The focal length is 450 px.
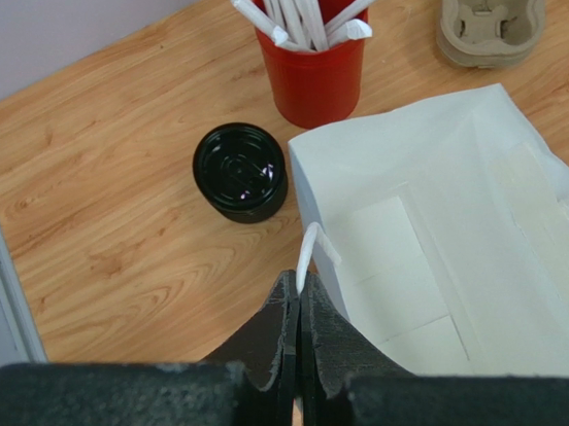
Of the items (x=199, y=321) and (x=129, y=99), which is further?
(x=129, y=99)

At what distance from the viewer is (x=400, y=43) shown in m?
0.553

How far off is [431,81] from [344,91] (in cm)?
13.4

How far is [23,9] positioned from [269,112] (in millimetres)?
290

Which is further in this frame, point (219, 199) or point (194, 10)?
point (194, 10)

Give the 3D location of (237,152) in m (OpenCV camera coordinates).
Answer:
(-0.046, -0.060, 0.448)

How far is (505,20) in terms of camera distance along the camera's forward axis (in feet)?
1.658

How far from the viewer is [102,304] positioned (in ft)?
1.685

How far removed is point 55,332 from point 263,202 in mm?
291

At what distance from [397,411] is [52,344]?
22.29 inches

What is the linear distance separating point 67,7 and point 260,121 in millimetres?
254

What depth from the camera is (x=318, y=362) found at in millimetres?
75

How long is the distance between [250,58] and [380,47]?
0.163m

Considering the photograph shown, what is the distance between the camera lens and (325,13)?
455mm

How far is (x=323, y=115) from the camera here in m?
0.511

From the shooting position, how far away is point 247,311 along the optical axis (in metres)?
0.493

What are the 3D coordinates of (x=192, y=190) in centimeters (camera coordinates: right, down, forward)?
(-10.9, -2.6, 53.6)

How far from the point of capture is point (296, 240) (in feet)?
1.663

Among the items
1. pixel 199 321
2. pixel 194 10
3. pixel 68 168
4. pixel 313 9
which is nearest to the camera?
pixel 313 9

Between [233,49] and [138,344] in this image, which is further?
[233,49]

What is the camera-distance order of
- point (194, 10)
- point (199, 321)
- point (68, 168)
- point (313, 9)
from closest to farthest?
point (313, 9)
point (199, 321)
point (68, 168)
point (194, 10)

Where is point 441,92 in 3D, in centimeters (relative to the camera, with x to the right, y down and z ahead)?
(18.9, -14.5, 53.1)

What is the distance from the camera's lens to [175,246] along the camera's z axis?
521 millimetres
